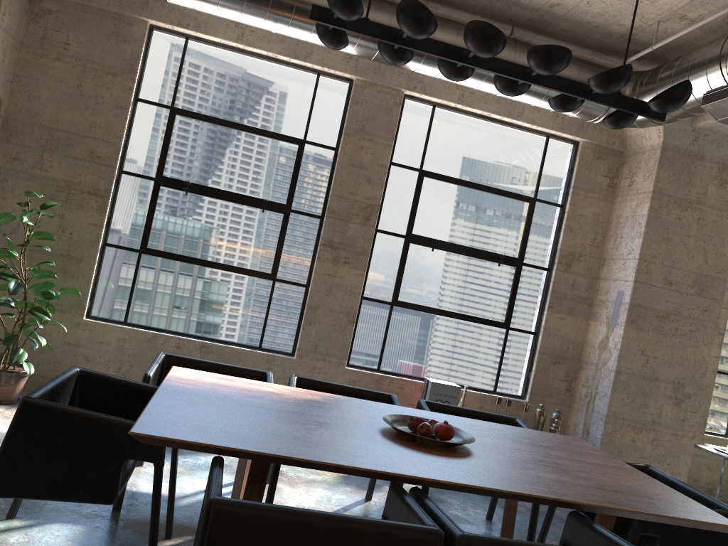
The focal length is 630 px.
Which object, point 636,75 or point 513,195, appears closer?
point 636,75

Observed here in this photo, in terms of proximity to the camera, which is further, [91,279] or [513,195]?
[513,195]

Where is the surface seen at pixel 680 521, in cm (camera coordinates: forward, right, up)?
(248, 124, -98)

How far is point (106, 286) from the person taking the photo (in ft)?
17.4

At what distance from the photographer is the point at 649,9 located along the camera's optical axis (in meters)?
4.62

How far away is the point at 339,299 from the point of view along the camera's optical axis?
5604 millimetres

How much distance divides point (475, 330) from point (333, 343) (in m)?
1.37

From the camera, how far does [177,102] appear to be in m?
5.38

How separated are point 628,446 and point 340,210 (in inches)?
128

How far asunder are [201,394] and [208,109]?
10.9 ft

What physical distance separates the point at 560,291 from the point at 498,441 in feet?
10.2

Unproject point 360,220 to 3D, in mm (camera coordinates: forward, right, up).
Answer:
(5621, -29, 472)

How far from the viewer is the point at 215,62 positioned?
5.43 metres

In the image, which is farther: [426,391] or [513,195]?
[513,195]

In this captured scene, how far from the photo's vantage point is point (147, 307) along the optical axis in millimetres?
5375

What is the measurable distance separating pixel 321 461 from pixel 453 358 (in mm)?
3814

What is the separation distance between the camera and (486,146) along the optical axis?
5.90m

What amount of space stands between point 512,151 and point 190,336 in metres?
3.40

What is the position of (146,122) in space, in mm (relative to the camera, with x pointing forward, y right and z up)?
(5334, -1843, 1272)

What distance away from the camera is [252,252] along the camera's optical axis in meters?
5.52

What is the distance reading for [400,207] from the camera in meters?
5.76
